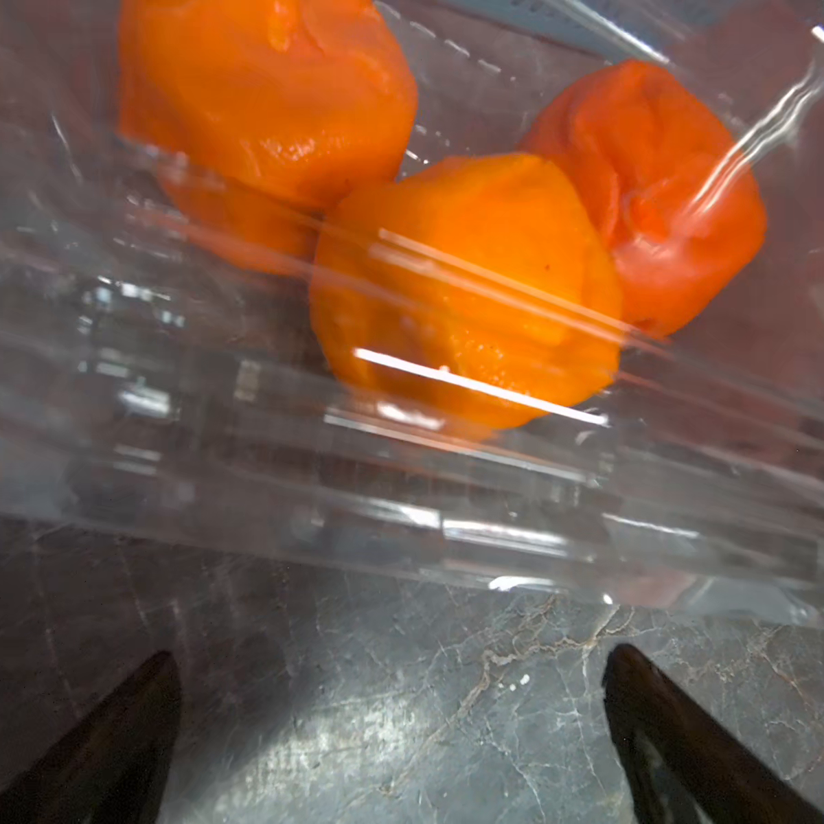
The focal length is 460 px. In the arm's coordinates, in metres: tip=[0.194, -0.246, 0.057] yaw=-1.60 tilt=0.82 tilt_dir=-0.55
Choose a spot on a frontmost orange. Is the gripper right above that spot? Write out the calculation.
Frontmost orange: at (268, 87)
Where the gripper would land: (318, 624)
Offset right in the image ≈ -0.032 m
Offset up in the image ≈ 0.122 m
Image right, in the arm's axes = (cos(yaw), sin(yaw)) = (cos(-1.60), sin(-1.60)) = (-0.029, -1.000)
Image up, in the arm's axes = (-sin(yaw), cos(yaw)) = (1.000, -0.029)
Move = offset right × image right + offset up × image up = -0.032 × (-0.029, -1.000) + 0.122 × (1.000, -0.029) = (0.123, 0.028) m
Goal = tip + move = (0.194, -0.246) + (0.123, 0.028) = (0.317, -0.218) m
Length of the move = √(0.123² + 0.028²) = 0.126 m
Lined up (within 0.02 m)? 0.126 ≥ 0.02, so no
